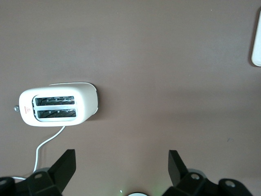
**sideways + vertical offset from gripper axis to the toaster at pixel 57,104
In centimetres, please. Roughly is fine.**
left by 24, up by 1

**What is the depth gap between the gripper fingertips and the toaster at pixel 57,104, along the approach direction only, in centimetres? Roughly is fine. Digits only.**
37

